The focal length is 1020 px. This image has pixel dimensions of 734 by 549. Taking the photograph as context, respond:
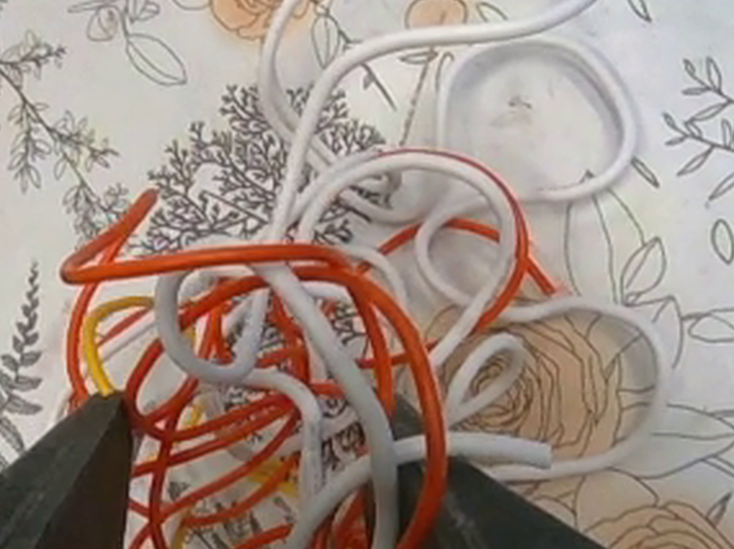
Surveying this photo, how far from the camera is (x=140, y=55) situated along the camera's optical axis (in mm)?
232

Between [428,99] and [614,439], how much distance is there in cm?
7.5

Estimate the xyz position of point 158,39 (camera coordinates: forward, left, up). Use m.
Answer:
(0.231, 0.048, 0.054)

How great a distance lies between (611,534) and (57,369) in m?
0.12

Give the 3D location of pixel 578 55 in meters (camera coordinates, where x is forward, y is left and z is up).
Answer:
(0.197, -0.039, 0.041)

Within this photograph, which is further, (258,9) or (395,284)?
(258,9)

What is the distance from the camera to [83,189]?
231 mm

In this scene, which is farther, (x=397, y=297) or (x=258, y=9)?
(x=258, y=9)

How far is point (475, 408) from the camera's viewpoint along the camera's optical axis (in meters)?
0.19

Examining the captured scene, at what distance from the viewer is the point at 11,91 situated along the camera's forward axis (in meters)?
0.24

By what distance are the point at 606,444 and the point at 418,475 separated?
7.9 centimetres

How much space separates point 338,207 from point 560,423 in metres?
0.06

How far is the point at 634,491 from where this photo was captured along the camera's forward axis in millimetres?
179

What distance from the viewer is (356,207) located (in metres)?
0.21

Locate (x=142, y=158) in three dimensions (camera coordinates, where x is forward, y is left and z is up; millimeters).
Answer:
(227, 51, 26)

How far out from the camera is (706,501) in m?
0.17

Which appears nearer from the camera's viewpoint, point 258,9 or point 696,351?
point 696,351

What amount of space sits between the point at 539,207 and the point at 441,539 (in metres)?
0.11

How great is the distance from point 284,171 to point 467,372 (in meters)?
0.06

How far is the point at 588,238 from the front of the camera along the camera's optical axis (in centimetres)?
19.0

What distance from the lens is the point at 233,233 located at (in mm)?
215
